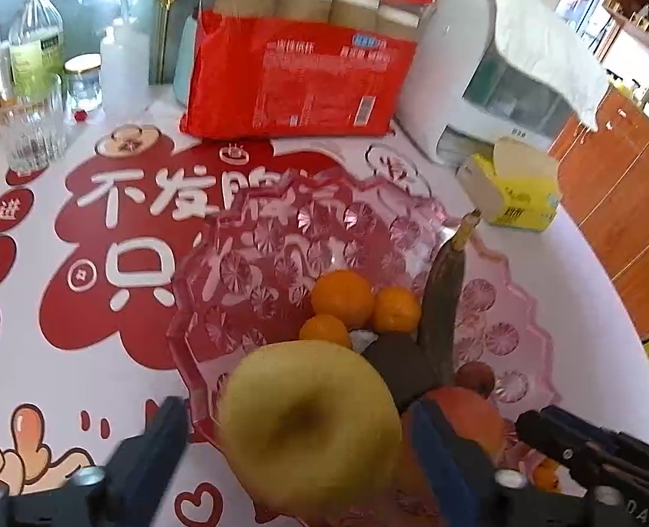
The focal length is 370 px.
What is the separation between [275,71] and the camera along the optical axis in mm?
357

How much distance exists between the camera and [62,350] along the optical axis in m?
0.20

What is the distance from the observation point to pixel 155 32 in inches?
16.69

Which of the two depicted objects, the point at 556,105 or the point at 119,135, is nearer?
the point at 119,135

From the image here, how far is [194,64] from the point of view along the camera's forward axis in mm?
330

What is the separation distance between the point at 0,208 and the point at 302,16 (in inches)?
14.34

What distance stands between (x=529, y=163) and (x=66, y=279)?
0.57 meters

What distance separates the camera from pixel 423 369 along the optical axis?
225mm

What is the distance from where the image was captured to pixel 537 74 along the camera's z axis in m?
0.37

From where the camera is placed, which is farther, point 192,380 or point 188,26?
point 188,26

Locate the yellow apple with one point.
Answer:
(307, 418)

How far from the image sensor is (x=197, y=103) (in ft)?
1.18

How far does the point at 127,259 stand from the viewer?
0.27m

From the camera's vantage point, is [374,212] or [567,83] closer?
[374,212]

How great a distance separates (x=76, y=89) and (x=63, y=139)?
0.10 metres

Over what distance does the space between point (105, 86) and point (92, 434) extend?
15.38 inches

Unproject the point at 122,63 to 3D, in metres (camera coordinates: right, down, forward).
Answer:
(-0.227, -0.245, 0.341)

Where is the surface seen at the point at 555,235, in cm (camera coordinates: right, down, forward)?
(38.9, -5.8, 53.2)
